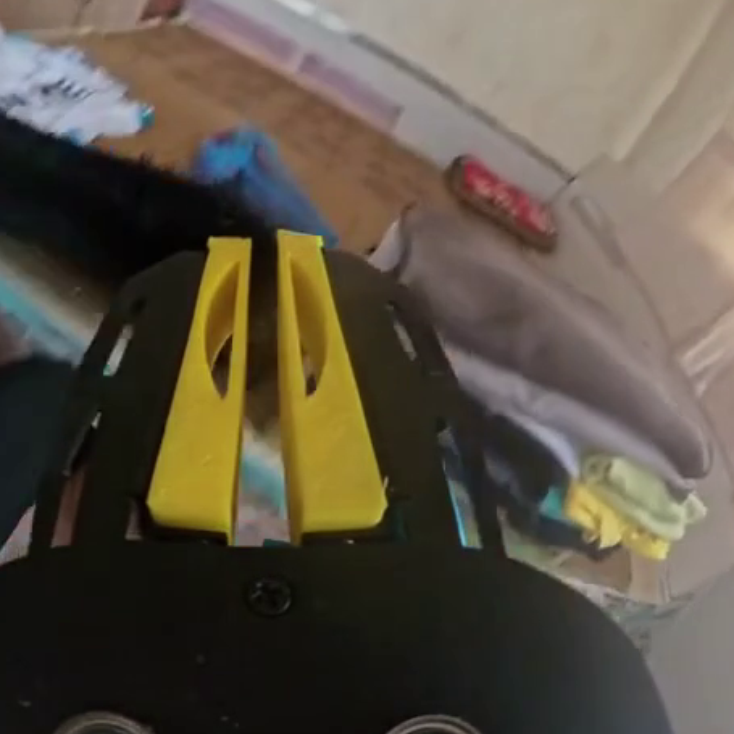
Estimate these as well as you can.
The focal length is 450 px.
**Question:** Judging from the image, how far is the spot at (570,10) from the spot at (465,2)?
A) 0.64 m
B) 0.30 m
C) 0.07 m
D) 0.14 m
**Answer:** A)

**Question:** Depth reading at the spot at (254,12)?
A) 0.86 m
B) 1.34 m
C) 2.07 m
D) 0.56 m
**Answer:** C)

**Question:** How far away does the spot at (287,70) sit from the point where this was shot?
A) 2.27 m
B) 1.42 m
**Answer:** A)

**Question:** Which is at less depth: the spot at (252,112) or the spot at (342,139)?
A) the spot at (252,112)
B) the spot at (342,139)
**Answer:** A)

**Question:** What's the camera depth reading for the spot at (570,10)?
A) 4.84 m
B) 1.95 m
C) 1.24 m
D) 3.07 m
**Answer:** B)

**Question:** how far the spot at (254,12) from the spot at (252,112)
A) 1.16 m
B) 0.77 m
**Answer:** A)

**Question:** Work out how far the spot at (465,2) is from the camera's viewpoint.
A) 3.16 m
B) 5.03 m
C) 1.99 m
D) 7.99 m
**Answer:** C)

